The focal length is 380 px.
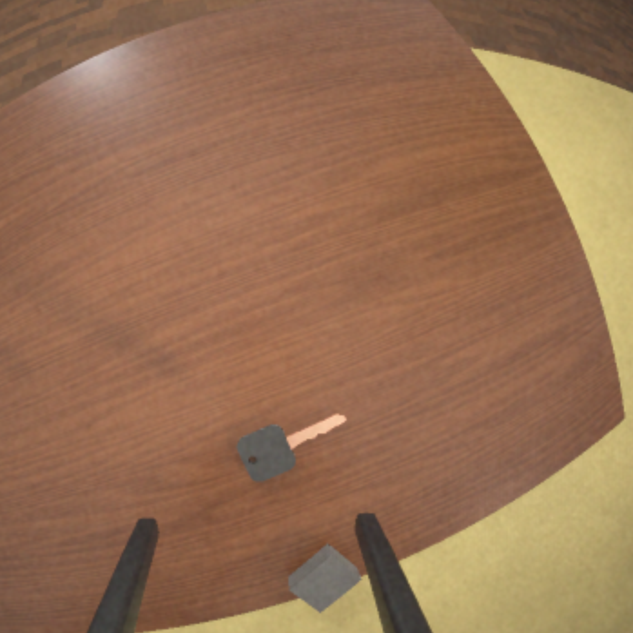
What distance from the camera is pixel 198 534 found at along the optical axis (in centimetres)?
16.2

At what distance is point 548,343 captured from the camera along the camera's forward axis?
0.199 m

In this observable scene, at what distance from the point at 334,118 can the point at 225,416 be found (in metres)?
0.169

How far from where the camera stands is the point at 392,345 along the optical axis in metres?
0.186

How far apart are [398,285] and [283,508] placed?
0.124 meters

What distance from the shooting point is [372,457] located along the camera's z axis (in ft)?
0.584

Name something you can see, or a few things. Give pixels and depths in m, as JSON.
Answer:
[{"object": "block", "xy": [323, 579], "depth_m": 0.155}, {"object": "key", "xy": [278, 447], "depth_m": 0.169}]

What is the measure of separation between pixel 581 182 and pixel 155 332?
11.57 inches

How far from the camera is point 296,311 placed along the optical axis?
0.181 m

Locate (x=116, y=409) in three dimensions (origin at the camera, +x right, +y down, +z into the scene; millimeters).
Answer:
(-97, 45, 164)

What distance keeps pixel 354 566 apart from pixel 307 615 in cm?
4.2

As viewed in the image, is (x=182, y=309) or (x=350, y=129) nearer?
(x=182, y=309)

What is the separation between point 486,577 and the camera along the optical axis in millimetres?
180

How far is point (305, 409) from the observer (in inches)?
6.95

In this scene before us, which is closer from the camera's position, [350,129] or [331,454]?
[331,454]

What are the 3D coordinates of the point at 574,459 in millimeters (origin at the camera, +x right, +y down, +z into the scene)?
(168, 84, 195)

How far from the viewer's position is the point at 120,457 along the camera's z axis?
16.2 cm
